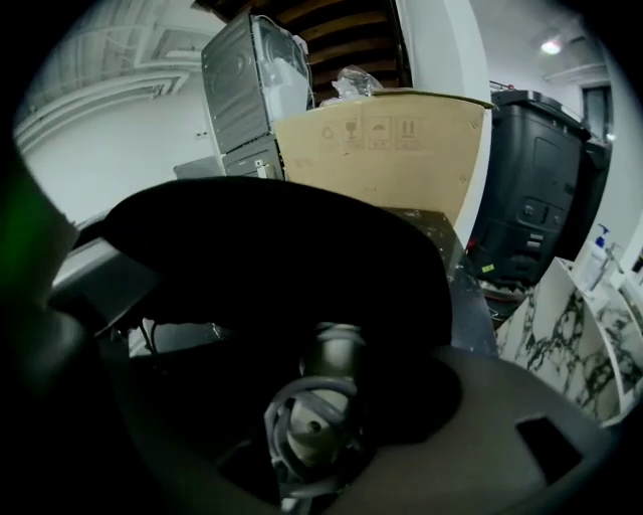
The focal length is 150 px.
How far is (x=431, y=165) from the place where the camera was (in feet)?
0.879

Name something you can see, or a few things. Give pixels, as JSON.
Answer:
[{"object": "bag", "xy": [262, 251]}, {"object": "grey hair dryer", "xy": [318, 403]}]

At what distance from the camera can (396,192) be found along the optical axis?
348 millimetres

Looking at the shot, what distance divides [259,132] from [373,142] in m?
0.683

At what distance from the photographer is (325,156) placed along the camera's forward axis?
0.356m

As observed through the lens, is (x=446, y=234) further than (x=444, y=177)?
No

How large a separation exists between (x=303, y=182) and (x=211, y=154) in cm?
248.6

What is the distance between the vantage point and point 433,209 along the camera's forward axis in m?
0.335

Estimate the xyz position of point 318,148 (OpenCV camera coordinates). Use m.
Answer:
(-0.017, -0.277, 0.346)

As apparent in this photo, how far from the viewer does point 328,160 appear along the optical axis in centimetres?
36.0

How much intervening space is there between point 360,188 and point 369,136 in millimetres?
134

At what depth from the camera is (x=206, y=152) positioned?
1654 mm

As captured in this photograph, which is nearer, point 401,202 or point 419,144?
point 419,144

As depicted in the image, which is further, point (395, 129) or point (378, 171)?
point (378, 171)

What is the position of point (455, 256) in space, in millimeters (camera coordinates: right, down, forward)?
(201, 3, 192)

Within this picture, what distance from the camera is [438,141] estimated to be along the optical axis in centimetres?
22.6

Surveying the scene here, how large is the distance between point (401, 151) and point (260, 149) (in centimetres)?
74.3

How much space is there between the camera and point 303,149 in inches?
14.35
